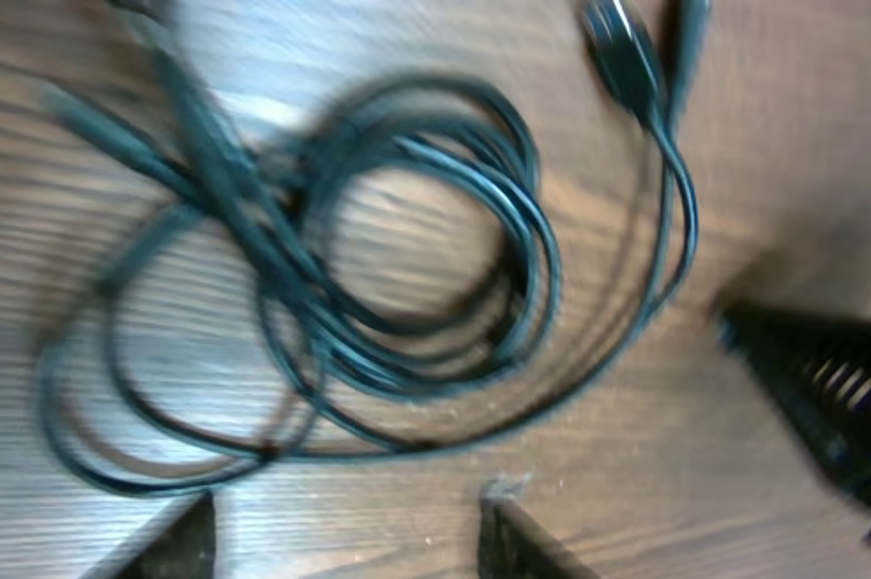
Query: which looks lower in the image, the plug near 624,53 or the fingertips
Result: the fingertips
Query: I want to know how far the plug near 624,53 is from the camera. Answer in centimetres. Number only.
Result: 18.8
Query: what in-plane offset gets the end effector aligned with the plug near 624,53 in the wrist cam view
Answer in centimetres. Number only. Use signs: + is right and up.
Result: 8.9, 6.8
